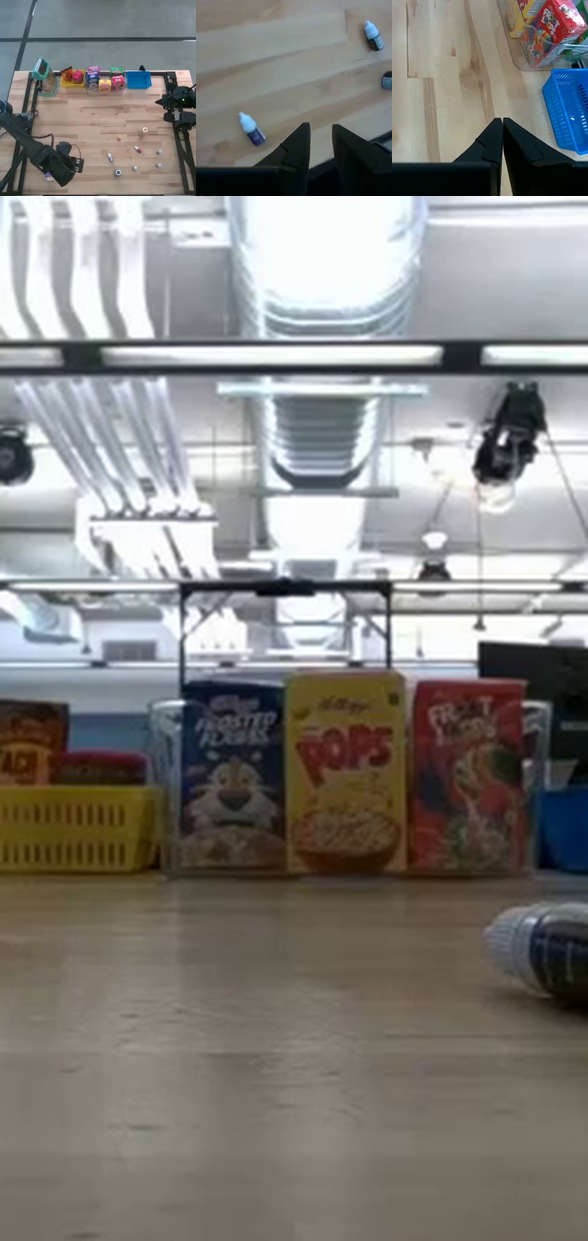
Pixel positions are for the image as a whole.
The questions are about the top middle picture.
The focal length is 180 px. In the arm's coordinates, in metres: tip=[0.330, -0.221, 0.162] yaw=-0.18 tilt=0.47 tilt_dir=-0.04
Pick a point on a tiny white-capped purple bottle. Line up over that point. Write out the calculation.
Tiny white-capped purple bottle: pixel (252, 129)
Spot straight below the gripper: (264, 86)
Offset right in the picture ≈ -0.022 m
Offset up in the picture ≈ -0.051 m
Picture right, in the arm's axes = (cos(yaw), sin(yaw)) = (cos(-0.18), sin(-0.18)) = (0.984, -0.179)
Picture up, in the arm's axes = (-sin(yaw), cos(yaw)) = (0.179, 0.984)
Move = offset right * picture right + offset up * picture up = -0.022 * (0.984, -0.179) + (-0.051) * (0.179, 0.984) = (-0.031, -0.046) m
Goal = tip + move = (0.330, -0.221) + (-0.031, -0.046) = (0.299, -0.267) m
Length of the move = sqrt((-0.031)^2 + (-0.046)^2) = 0.055 m
Lined up to begin with (within 0.02 m)? 0.055 >= 0.02, so no
